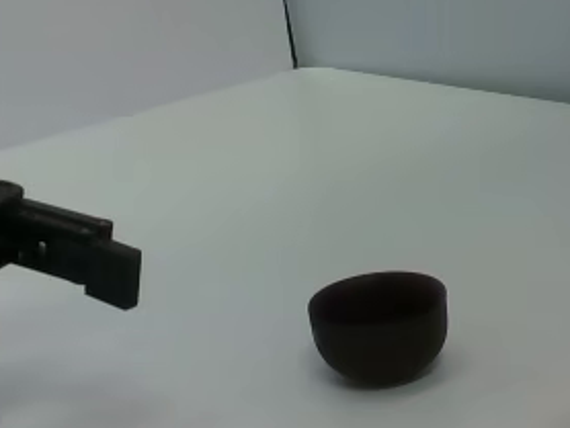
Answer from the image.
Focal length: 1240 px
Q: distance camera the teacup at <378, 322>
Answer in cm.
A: The z-distance from the camera to the teacup at <378, 322> is 47.4 cm.
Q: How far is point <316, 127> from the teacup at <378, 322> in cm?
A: A straight line from point <316, 127> to the teacup at <378, 322> would be 37.2 cm long.
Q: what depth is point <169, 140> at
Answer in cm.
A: Point <169, 140> lies at roughly 86.3 cm from the camera.
